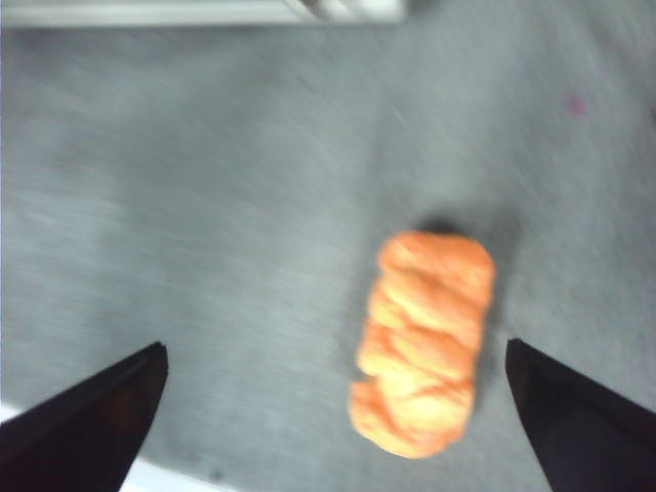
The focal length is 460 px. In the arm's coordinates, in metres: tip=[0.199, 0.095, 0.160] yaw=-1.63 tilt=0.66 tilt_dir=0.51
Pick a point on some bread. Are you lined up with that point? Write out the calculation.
Bread: at (422, 343)
Going straight down, the gripper lands at: (420, 343)
Offset right in the picture ~ 0.001 m
Offset up in the picture ~ 0.000 m
Picture right, in the arm's axes = (cos(yaw), sin(yaw)) = (cos(-1.63), sin(-1.63)) = (-0.059, -0.998)
Picture up, in the arm's axes = (-sin(yaw), cos(yaw)) = (0.998, -0.059)
Move = offset right * picture right + offset up * picture up = 0.001 * (-0.059, -0.998) + 0.000 * (0.998, -0.059) = (0.000, -0.001) m
Target = tip + move = (0.199, 0.095) + (0.000, -0.001) = (0.199, 0.094) m
Distance to move = sqrt(0.000**2 + (-0.001)**2) = 0.001 m
Lined up (within 0.02 m)? 0.001 < 0.02, so yes
